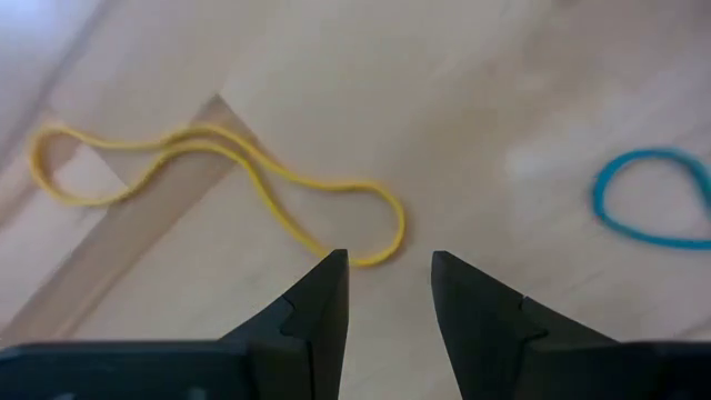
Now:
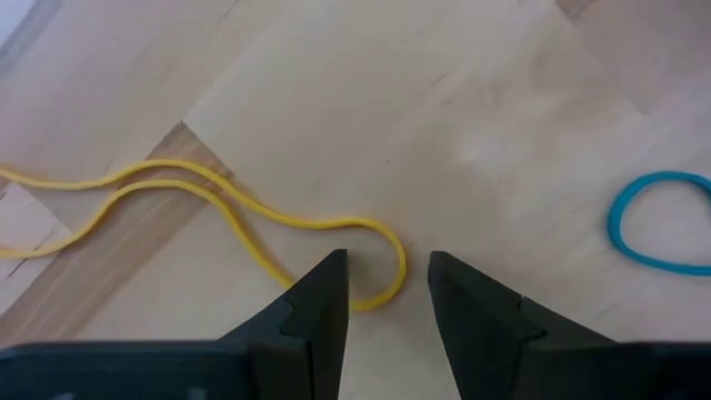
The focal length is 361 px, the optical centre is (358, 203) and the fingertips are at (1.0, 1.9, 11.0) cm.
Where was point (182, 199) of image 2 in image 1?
[217, 160]
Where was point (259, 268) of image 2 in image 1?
[278, 224]
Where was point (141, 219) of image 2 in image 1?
[182, 176]
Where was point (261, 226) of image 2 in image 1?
[280, 186]
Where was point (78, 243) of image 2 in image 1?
[131, 196]
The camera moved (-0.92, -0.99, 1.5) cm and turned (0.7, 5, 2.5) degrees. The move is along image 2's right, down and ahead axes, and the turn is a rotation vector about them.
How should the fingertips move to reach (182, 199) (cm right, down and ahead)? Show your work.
Match in image 1: (217, 160)
Lens distortion: small
Without the rotation = (217, 160) rotated by (-0.7, -5, -2.5) degrees = (178, 170)
Parallax in y = 170 - 199 = -29 px
Pixels from centre = 170 - 203 = -33 px
Depth = (focal length * move down - pixels from centre * move ahead) / parallax = (361 * (-0.99) - (-33) * 1.5) / (-29) = (-357.39 - (-49.5)) / (-29) = -307.89 / (-29) = 10.6 cm
Right of the camera = (x - centre x) * depth / focal length = (182 - 358) * 10.6 / 361 = -5.2 cm
Down from the camera = (y - centre y) * depth / focal length = (199 - 203) * 10.6 / 361 = -0.1 cm
Offset = (right, down, depth) - fingertips = (-5.2, -0.1, 10.6) - (1.0, 1.9, 11.0) = (-6.2, -2.0, -0.4) cm
Between the fingers? no
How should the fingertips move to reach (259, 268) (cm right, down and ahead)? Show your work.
Match in image 1: (278, 224)
Lens distortion: small
Without the rotation = (278, 224) rotated by (-0.7, -5, -2.5) degrees = (245, 233)
Parallax in y = 233 - 268 = -35 px
Pixels from centre = 233 - 203 = 30 px
Depth = (focal length * move down - pixels from centre * move ahead) / parallax = (361 * (-0.99) - 30 * 1.5) / (-35) = (-357.39 - 45) / (-35) = -402.39 / (-35) = 11.5 cm
Right of the camera = (x - centre x) * depth / focal length = (259 - 358) * 11.5 / 361 = -3.2 cm
Down from the camera = (y - centre y) * depth / focal length = (268 - 203) * 11.5 / 361 = 2.1 cm
Offset = (right, down, depth) - fingertips = (-3.2, 2.1, 11.5) - (1.0, 1.9, 11.0) = (-4.2, 0.2, 0.5) cm
Between the fingers? maybe
